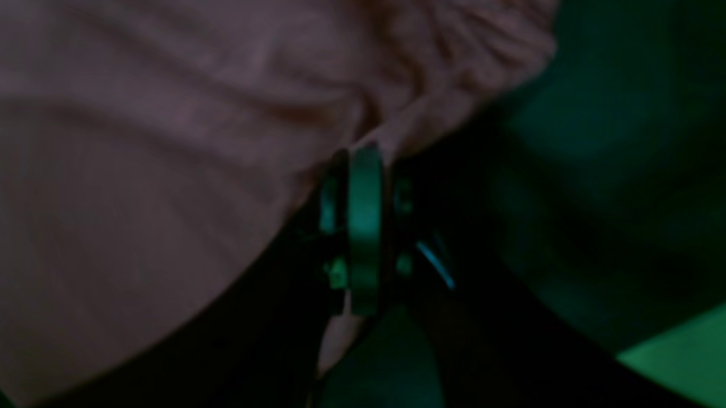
* **pixel (608, 225) depth (from camera):** 11.9 cm
* **pixel (571, 87) observed depth:** 10.7 cm
* **depth reading for pixel (545, 14):** 10.3 cm
